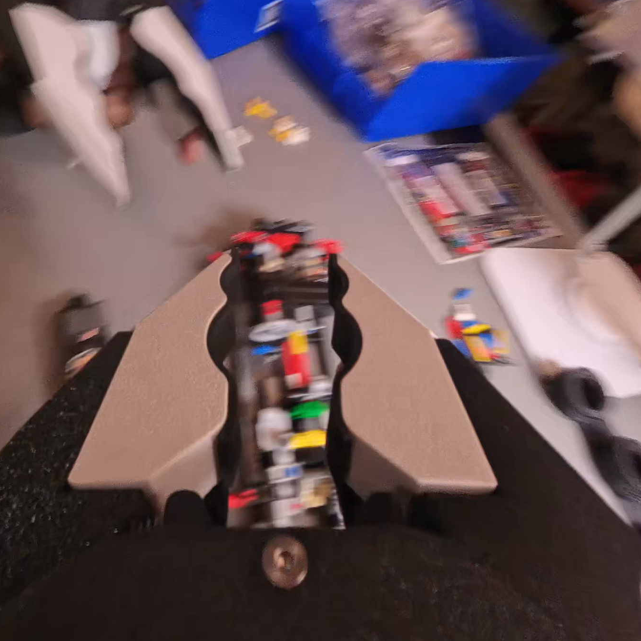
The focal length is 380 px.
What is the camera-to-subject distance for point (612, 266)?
489 millimetres

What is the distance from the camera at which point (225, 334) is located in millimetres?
101

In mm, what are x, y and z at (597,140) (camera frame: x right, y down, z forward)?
(1283, -853, 1860)

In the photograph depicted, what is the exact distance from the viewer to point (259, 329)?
21.6 centimetres

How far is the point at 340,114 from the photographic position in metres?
0.44

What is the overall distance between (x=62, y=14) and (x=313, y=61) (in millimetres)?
314

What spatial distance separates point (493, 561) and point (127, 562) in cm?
4.9

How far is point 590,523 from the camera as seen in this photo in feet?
0.21

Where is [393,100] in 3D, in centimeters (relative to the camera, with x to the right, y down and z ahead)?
(7.2, -22.2, 37.8)

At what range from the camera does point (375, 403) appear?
0.08m

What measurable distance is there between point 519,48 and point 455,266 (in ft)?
1.19

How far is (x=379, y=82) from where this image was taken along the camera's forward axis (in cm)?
44.2

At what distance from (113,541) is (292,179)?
35.3cm

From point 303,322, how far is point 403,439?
190 mm

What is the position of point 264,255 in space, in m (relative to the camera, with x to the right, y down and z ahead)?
(-0.041, -0.047, 0.265)

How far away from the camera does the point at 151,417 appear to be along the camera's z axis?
0.07 meters

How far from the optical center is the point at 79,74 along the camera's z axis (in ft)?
0.56
